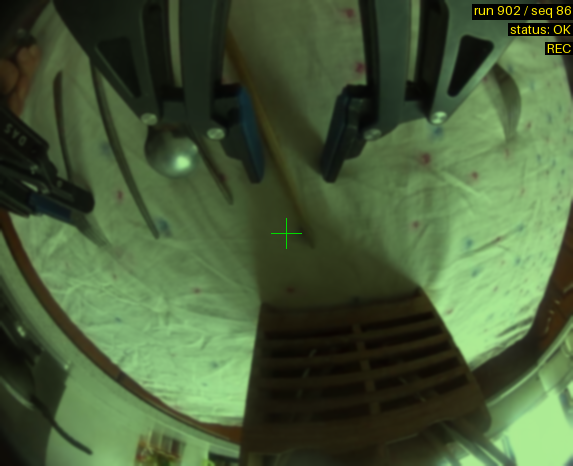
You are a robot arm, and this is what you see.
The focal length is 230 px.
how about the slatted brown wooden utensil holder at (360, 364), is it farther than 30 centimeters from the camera no
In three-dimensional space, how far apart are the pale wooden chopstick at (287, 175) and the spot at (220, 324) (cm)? Straight line: 14.8 centimeters.
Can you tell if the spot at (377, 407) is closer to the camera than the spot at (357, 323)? yes
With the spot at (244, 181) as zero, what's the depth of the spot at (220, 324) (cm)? By about 6.2 centimeters.
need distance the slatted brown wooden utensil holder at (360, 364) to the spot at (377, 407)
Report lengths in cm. Around 3.2 centimeters, point to point.
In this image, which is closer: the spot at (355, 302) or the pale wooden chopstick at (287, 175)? It's the pale wooden chopstick at (287, 175).
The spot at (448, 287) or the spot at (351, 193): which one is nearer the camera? the spot at (351, 193)
